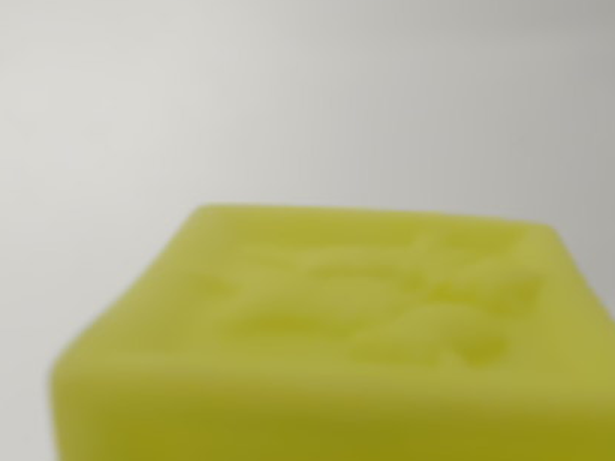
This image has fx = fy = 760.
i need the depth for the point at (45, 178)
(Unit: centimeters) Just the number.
38.2
